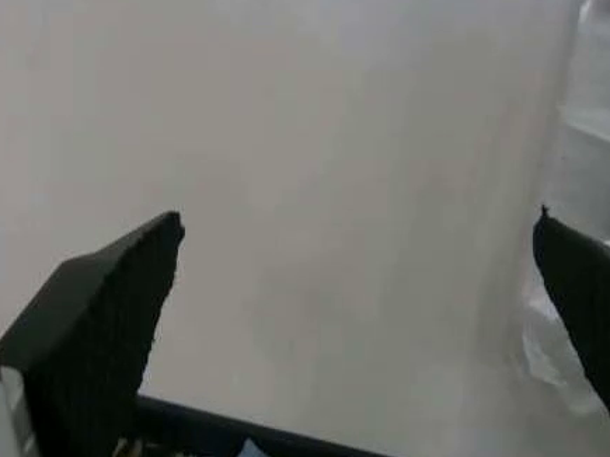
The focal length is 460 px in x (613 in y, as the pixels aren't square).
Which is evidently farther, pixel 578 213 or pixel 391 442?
pixel 391 442

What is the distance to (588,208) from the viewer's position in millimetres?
330

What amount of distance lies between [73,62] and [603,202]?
437mm

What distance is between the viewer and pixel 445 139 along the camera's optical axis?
1.262 feet

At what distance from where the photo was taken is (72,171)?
432 millimetres

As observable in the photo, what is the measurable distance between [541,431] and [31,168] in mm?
543

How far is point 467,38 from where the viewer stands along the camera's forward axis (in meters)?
0.359

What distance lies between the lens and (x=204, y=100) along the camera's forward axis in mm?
397

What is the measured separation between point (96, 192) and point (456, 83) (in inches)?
13.22

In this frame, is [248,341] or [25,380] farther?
[248,341]

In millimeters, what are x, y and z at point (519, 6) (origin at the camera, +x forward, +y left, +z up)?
(347, -167, 130)

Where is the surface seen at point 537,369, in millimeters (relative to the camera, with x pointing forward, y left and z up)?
(354, -185, -84)

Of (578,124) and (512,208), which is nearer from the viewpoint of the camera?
(578,124)

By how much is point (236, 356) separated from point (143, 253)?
1.272 ft

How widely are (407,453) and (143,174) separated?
34.9cm

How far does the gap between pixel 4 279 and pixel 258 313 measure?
268 mm

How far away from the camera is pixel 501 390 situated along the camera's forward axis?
451 millimetres

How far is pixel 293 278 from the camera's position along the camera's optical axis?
441mm

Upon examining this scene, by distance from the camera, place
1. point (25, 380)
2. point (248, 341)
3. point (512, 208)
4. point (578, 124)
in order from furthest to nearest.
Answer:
point (248, 341)
point (512, 208)
point (578, 124)
point (25, 380)

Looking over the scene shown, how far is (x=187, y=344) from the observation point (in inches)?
18.88

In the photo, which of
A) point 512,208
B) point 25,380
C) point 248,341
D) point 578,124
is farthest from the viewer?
point 248,341

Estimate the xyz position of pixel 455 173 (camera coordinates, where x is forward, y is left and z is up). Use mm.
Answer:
(392, -131, 36)

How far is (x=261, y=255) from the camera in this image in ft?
1.435
